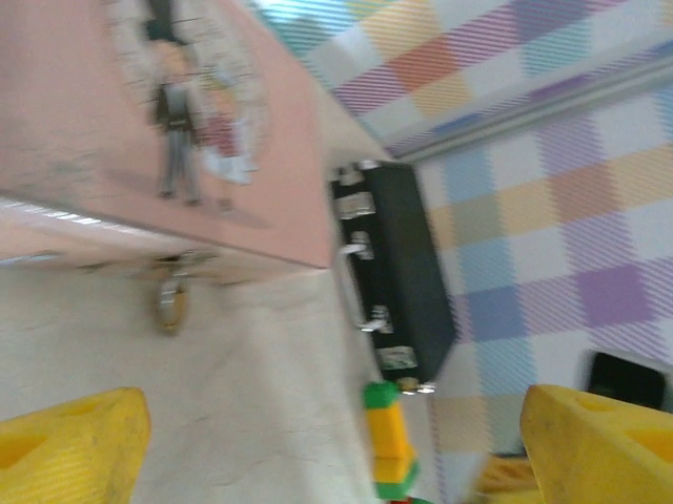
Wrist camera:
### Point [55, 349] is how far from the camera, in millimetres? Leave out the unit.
211

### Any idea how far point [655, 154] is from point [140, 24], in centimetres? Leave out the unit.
75

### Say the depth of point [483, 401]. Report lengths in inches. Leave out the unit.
27

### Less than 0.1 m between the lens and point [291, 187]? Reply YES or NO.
NO

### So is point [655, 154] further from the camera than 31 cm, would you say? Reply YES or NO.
YES

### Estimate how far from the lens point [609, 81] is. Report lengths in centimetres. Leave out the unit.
67

